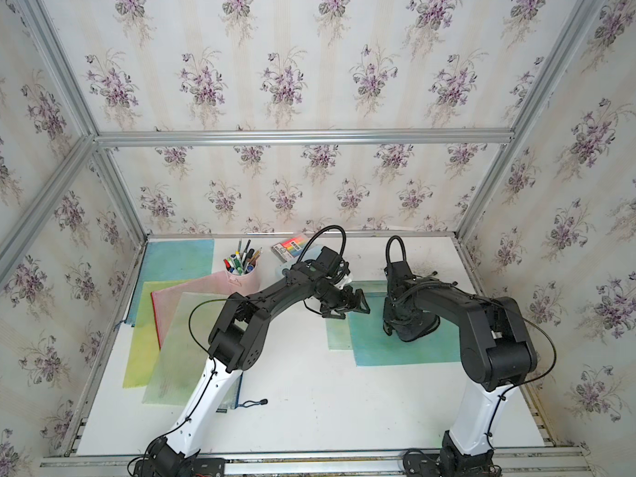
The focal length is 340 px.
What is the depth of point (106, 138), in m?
0.95
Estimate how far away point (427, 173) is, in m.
1.10
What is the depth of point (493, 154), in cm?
102.8
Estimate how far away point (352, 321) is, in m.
1.01
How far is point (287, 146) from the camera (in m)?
1.03
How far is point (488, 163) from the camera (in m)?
1.05
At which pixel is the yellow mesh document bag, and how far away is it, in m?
(144, 350), 0.941 m
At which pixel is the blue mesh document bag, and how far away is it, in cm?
(162, 261), 116.0 cm
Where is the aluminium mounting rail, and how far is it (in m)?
(544, 475), 0.762 m
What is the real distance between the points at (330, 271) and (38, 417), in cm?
76.4
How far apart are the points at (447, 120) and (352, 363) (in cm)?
74.5
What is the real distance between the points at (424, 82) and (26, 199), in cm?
100.6
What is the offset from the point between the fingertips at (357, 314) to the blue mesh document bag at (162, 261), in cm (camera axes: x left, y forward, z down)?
63.7, 18.1, -15.9
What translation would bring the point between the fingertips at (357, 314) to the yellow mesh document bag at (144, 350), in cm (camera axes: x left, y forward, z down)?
60.4, -3.9, 9.5
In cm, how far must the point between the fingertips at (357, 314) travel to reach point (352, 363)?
14.0
